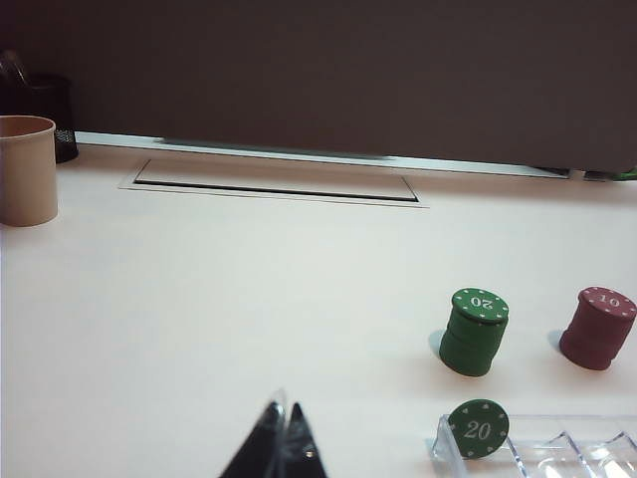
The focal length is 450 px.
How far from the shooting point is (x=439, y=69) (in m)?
0.65

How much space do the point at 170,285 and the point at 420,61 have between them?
1.532 feet

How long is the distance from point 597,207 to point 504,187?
13.4 cm

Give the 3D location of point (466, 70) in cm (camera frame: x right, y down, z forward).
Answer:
(20.0, -24.4, 65.3)

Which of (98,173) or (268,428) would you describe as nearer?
(268,428)

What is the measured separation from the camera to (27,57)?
58.9 cm

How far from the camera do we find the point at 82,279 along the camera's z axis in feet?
1.27

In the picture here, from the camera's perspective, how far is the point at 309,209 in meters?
0.56

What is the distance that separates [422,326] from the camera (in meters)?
0.38

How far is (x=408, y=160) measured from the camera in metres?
0.77

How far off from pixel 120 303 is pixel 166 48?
38.8 cm

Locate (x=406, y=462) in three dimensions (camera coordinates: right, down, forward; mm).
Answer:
(47, 130, 266)

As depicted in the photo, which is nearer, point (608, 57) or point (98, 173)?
point (98, 173)

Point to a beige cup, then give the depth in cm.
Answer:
(27, 169), 42.1 cm

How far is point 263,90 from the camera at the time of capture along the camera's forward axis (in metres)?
0.64

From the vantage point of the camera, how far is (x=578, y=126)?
71.6 centimetres

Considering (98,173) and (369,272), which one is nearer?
(369,272)

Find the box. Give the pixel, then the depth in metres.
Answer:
[556,453], 0.283 metres

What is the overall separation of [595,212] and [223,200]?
525 millimetres

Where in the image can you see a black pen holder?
(55, 114)
